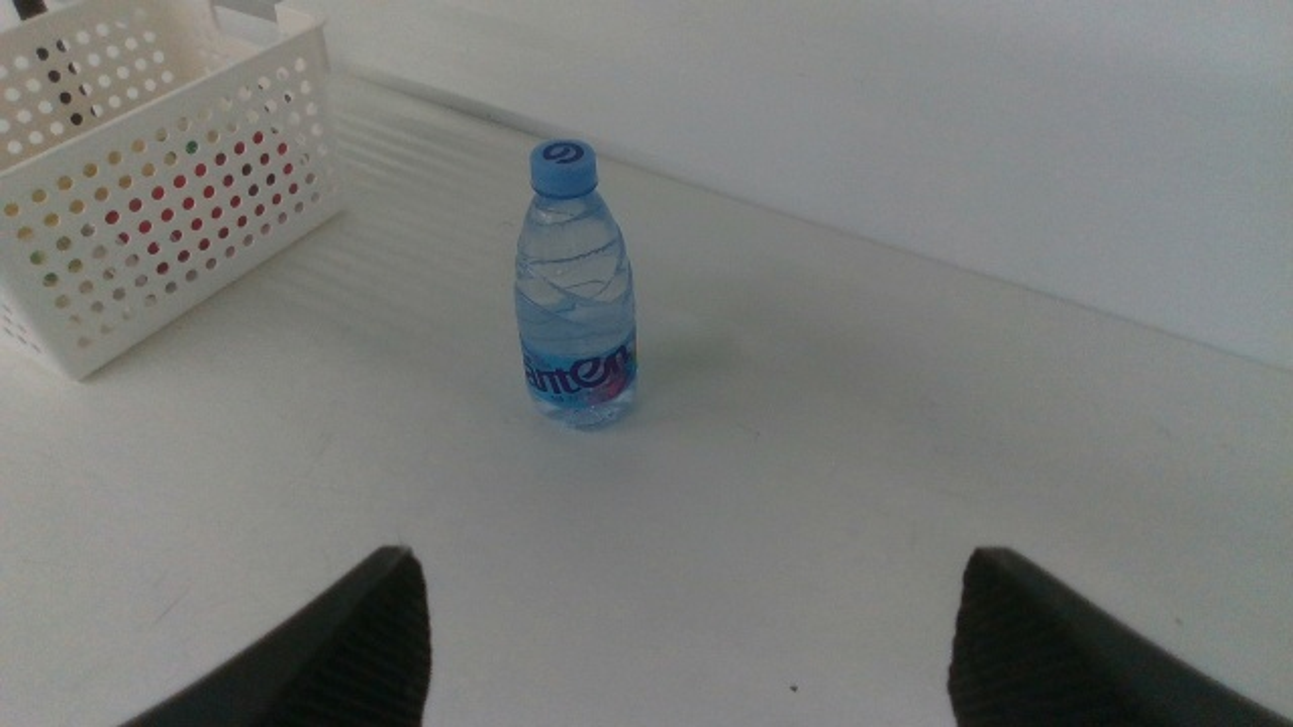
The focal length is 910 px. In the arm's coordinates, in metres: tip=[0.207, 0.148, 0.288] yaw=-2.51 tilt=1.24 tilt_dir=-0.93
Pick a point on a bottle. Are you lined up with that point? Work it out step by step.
Bottle: pixel (576, 324)
Where the gripper would land, going straight down: below the picture
Offset right in the picture ~ -0.049 m
Offset up in the picture ~ 0.305 m
Picture right, in the arm's axes = (cos(yaw), sin(yaw)) = (cos(-2.51), sin(-2.51)) = (-0.807, -0.590)
Picture up, in the arm's axes = (-sin(yaw), cos(yaw)) = (0.590, -0.807)
Move = offset right * picture right + offset up * picture up = -0.049 * (-0.807, -0.590) + 0.305 * (0.590, -0.807) = (0.219, -0.217) m
New position = tip + move = (0.207, 0.148) + (0.219, -0.217) = (0.426, -0.069) m
Distance to move = sqrt(0.219**2 + (-0.217)**2) = 0.308 m
Lined up (within 0.02 m)? 0.308 >= 0.02, so no
